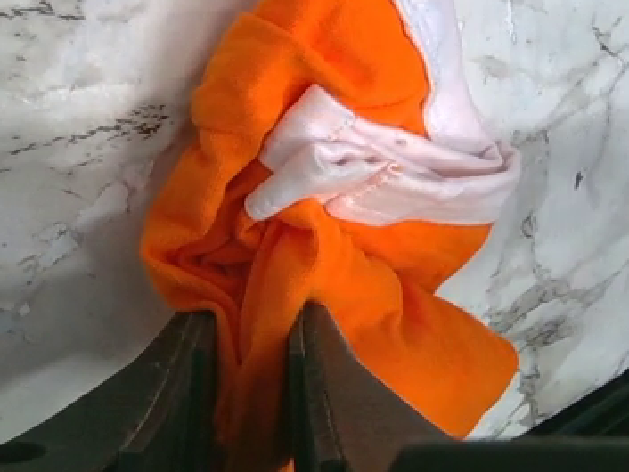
Does the surface at [367, 376] lie farther from the camera than the surface at [316, 264]?
no
Give the depth of the surface at [34, 332] relative to the camera. Roughly is fine.
approximately 14 cm
How far away does the surface at [230, 399] sit from the point where this was shot? Roughly is fine.
approximately 13 cm
What distance is the surface at [560, 294] from the camera at? Roughly is fine.
approximately 31 cm
Would you say the surface at [109, 309] or the surface at [147, 24] is farther from the camera?
the surface at [109, 309]
